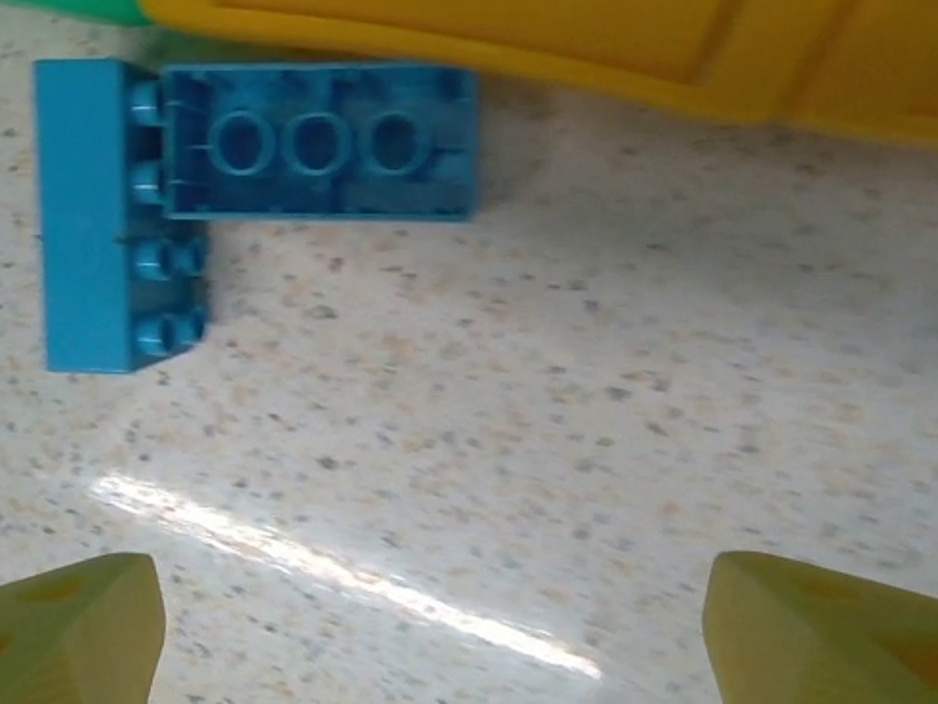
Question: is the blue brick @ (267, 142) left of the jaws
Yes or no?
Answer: yes

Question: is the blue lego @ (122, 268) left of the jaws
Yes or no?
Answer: yes

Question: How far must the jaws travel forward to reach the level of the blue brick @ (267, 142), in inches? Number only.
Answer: 3.3

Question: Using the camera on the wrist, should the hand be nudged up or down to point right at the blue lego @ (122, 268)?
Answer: up

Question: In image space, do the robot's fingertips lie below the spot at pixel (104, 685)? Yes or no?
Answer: no

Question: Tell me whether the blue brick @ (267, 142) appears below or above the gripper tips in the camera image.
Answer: above

